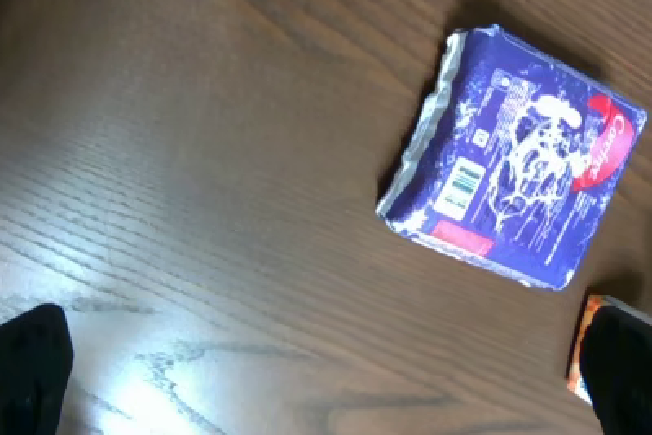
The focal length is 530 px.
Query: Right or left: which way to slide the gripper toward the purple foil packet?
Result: I'd say right.
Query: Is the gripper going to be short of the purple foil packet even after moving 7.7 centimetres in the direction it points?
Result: Yes.
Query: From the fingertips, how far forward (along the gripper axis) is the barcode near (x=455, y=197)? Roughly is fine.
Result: Around 18 centimetres to go.
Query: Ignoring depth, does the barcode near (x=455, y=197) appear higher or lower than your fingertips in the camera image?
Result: In the camera image, the barcode near (x=455, y=197) appears higher than the fingertips.
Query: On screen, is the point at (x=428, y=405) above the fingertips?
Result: No.
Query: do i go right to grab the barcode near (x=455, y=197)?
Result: Yes.
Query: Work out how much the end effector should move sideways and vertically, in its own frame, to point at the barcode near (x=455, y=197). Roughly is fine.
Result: The gripper should go 7 centimetres right and 8 centimetres down.
